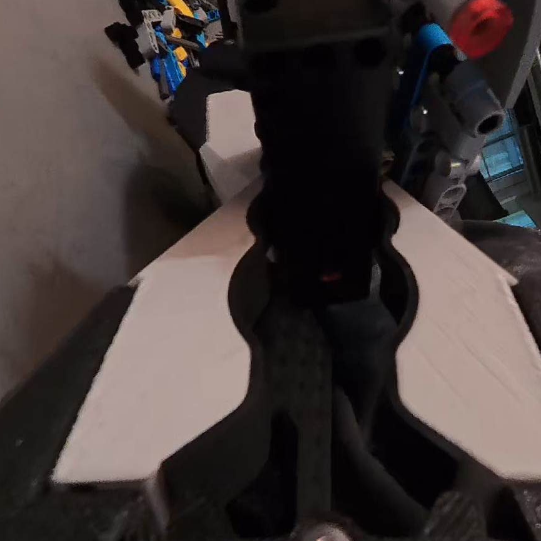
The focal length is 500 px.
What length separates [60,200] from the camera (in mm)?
200

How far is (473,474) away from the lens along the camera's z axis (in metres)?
0.06

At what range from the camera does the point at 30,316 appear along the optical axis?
17.0 cm

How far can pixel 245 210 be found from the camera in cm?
11.6

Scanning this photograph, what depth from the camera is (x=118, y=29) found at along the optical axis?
0.28 metres

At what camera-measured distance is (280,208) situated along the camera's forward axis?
0.12 m

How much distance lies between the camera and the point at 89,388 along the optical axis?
7.9 centimetres

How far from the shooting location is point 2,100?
19.0cm

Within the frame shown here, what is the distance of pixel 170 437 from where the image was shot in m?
0.07
